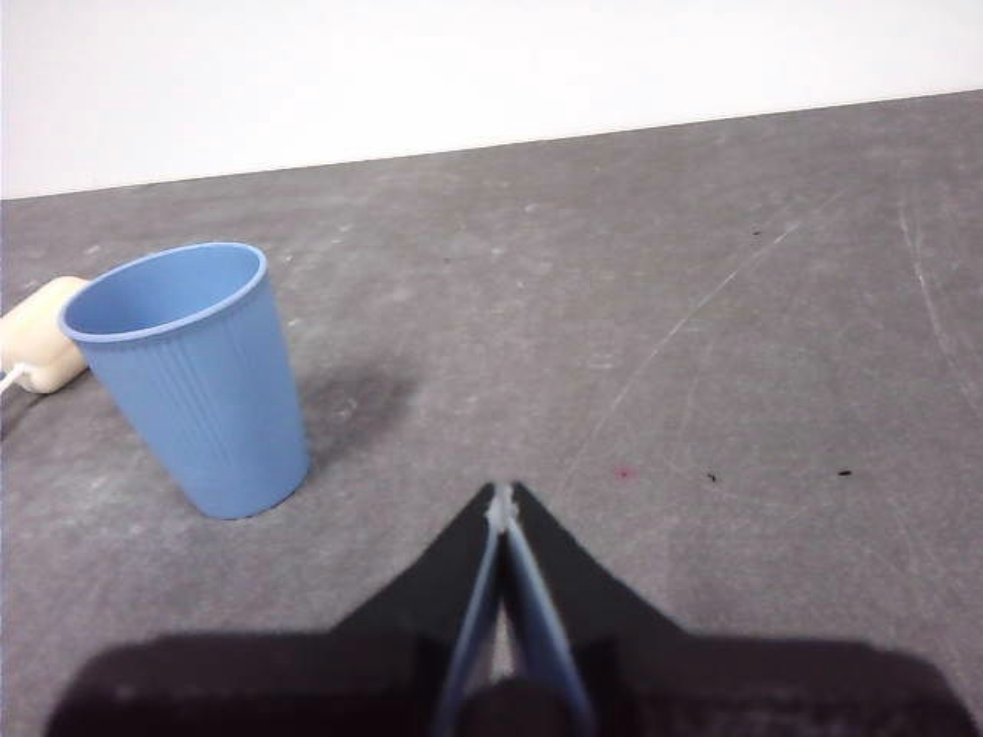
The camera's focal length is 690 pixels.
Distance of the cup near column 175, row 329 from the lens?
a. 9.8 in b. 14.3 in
a. 9.8 in
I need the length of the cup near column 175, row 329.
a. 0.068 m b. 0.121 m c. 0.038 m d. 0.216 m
b. 0.121 m
